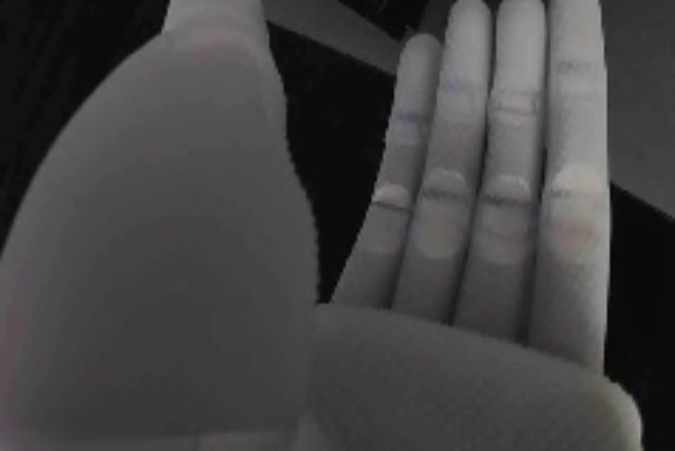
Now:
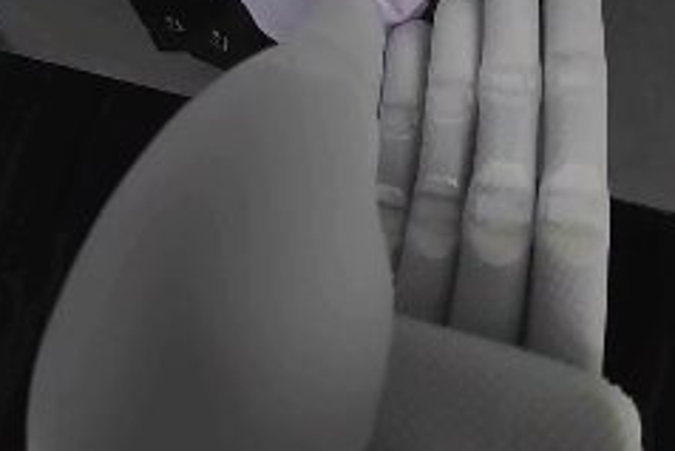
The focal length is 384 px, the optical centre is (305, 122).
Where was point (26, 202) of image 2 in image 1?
[55, 93]
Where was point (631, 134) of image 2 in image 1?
[644, 121]
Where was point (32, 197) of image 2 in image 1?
[61, 88]
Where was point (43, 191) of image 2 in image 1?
[73, 84]
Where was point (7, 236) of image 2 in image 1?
[32, 123]
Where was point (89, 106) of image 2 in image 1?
[126, 8]
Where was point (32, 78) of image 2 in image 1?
out of view
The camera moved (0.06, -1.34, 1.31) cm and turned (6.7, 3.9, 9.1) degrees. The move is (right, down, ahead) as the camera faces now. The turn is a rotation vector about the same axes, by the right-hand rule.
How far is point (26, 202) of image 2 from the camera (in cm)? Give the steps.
Same point in image 1: (55, 93)
Lens distortion: too large to triangulate
Estimated depth ≈ 72.2 cm
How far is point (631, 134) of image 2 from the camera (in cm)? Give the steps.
Same point in image 1: (644, 121)
Lens distortion: too large to triangulate
Estimated depth ≈ 14.8 cm
